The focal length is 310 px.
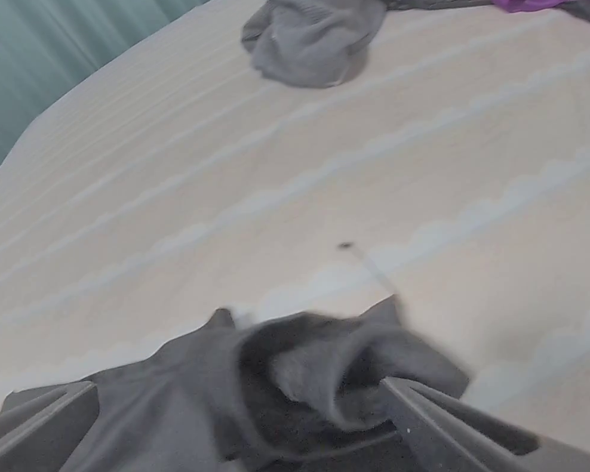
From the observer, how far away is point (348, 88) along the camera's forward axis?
0.258 meters

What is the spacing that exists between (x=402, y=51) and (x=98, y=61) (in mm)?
1530

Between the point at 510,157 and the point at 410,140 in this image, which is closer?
the point at 510,157

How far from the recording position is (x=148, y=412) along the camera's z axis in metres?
0.129

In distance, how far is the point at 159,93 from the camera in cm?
43.1

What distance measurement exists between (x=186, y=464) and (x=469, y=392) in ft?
0.402

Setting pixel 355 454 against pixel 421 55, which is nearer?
pixel 355 454

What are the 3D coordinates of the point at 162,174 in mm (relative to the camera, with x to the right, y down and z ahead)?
(-127, -60, 278)

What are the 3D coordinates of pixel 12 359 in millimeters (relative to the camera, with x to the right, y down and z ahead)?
(-257, 119, 200)

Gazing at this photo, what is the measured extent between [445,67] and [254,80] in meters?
0.200

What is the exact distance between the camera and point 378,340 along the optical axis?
0.370 feet

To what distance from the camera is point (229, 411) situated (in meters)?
0.116

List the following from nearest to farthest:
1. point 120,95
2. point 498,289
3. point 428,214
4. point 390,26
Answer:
point 498,289, point 428,214, point 390,26, point 120,95

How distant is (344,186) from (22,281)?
1.170ft

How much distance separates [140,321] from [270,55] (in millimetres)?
270

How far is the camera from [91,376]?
0.158 m

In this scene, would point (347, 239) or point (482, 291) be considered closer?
point (482, 291)

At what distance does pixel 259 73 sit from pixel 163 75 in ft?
0.881

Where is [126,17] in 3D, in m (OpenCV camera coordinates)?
(-0.707, -0.995, 1.070)

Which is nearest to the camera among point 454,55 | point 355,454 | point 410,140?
point 355,454

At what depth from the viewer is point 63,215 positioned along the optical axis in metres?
0.314

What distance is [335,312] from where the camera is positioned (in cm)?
15.1

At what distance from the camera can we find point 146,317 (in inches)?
7.23
